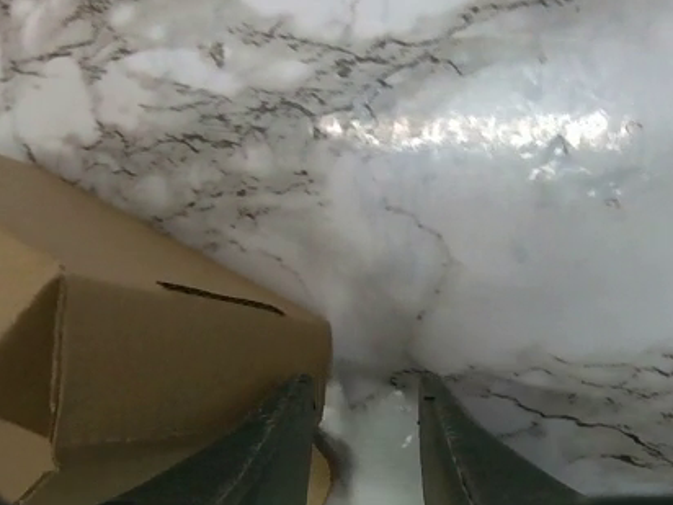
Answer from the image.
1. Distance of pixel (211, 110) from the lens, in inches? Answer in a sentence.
Pixel (211, 110) sits about 7.3 in away.
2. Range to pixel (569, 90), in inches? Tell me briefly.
5.2 in from the camera.
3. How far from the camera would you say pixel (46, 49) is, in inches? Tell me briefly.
About 8.8 in.
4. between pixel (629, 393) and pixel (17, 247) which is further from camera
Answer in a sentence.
That would be pixel (629, 393).
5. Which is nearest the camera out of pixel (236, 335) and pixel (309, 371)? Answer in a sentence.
Pixel (236, 335) is in front.
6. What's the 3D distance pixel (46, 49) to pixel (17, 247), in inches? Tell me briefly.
roughly 5.6 in
